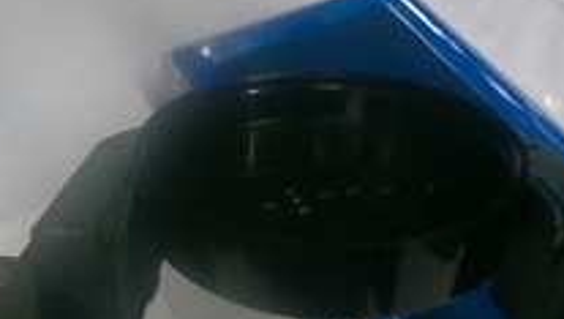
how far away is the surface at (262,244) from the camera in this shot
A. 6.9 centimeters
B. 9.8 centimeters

A

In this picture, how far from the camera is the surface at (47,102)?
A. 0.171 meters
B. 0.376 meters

A

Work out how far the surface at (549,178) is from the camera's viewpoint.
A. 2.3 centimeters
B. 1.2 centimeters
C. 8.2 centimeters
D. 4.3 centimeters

C

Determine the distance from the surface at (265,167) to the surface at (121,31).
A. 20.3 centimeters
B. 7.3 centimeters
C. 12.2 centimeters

C

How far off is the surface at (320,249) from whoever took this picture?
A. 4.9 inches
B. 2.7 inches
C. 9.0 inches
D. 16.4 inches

B

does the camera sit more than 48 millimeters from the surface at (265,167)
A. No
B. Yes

B

